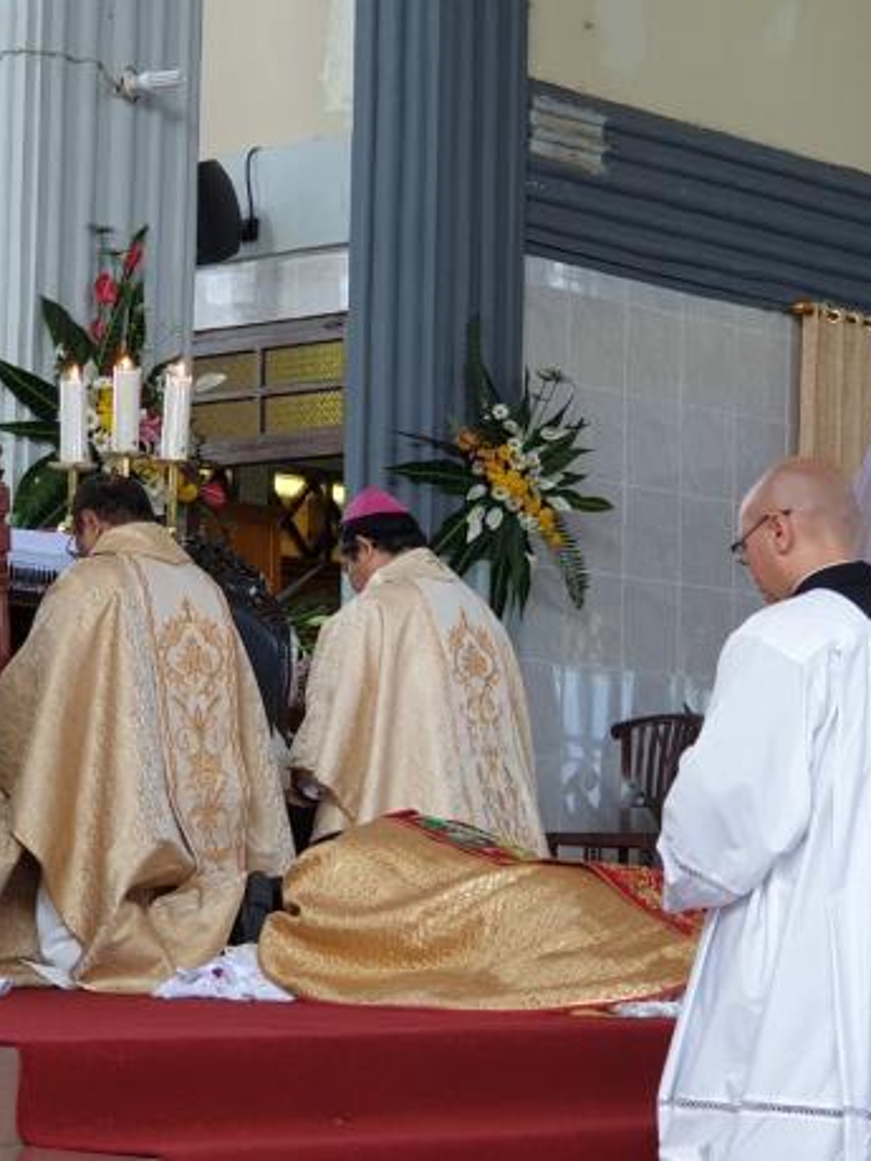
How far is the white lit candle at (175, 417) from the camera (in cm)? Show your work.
Endpoints: (178, 360), (173, 463)
Physical size ~ 25.8 cm
Size in pixels = sqrt((178 - 173)**2 + (463 - 360)**2) = 103 px
Focal length ~ 2840 px
Distance = focal length * physical size / size in pixels = 2840 * 25.8 / 103 = 711.4 cm
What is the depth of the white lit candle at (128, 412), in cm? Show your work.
Endpoints: (127, 357), (126, 455)
Physical size ~ 24.4 cm
Size in pixels = sqrt((127 - 126)**2 + (455 - 357)**2) = 98 px
Distance = focal length * physical size / size in pixels = 2840 * 24.4 / 98 = 707.1 cm
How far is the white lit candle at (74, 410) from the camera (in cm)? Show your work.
Endpoints: (75, 365), (73, 469)
Physical size ~ 26.3 cm
Size in pixels = sqrt((75 - 73)**2 + (469 - 365)**2) = 104 px
Distance = focal length * physical size / size in pixels = 2840 * 26.3 / 104 = 718.2 cm
